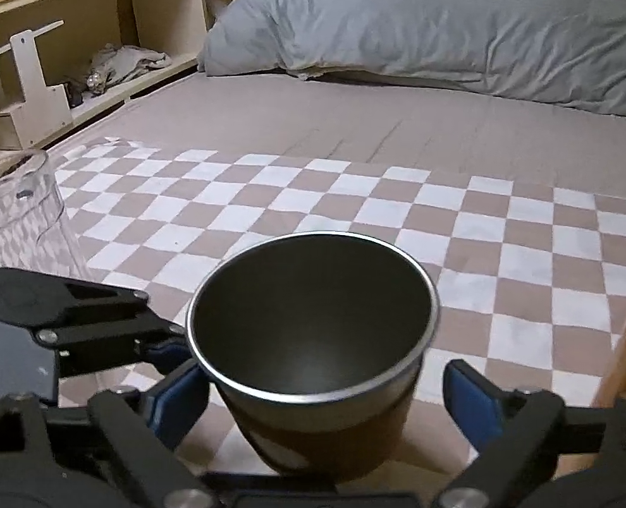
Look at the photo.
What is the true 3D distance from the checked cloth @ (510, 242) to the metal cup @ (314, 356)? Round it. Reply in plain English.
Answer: I get 22 centimeters.
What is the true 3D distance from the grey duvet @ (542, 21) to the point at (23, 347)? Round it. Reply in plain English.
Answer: I get 101 centimeters.
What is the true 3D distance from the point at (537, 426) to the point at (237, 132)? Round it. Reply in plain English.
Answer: I get 76 centimeters.
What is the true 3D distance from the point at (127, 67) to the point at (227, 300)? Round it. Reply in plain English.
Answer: I get 102 centimeters.
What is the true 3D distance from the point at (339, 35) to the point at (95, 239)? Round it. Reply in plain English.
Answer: I get 74 centimeters.
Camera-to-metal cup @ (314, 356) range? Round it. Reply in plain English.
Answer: Approximately 18 centimeters.
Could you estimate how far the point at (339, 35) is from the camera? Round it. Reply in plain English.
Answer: 93 centimeters or so.
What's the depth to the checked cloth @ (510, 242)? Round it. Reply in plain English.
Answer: Maybe 34 centimeters.
